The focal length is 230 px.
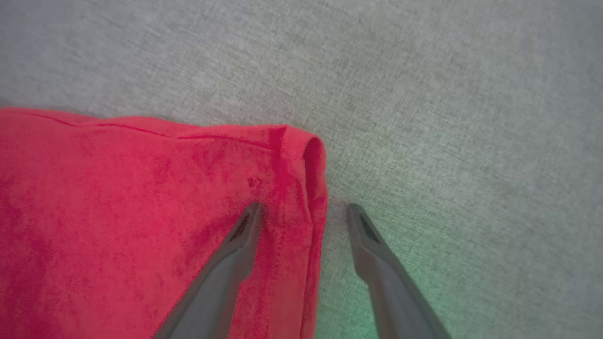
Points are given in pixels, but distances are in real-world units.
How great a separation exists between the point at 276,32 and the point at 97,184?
11.3 centimetres

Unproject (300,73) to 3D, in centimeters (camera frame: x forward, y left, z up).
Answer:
(11.1, 0.0, 4.6)

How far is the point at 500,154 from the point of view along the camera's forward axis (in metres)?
0.116

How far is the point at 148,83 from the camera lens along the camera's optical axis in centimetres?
10.6

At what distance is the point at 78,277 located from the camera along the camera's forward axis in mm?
105

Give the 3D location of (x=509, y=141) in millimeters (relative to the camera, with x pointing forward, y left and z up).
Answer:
(117, -109, 14)

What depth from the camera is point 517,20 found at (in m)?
0.128

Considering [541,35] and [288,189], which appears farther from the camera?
[541,35]

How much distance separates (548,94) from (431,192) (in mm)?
95

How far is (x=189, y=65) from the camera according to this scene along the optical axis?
10.8cm

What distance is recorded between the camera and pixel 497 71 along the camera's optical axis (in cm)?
12.2

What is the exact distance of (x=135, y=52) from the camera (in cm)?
10.7

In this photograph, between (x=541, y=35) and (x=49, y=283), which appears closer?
(x=49, y=283)

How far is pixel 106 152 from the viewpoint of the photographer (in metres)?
0.106

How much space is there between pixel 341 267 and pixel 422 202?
0.159 feet

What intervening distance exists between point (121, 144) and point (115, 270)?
6.0 centimetres

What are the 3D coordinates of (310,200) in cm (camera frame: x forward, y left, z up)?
(10.7, -0.5, -1.4)

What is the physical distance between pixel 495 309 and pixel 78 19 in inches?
9.74

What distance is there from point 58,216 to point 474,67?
22.2 cm

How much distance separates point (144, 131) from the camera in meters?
0.108
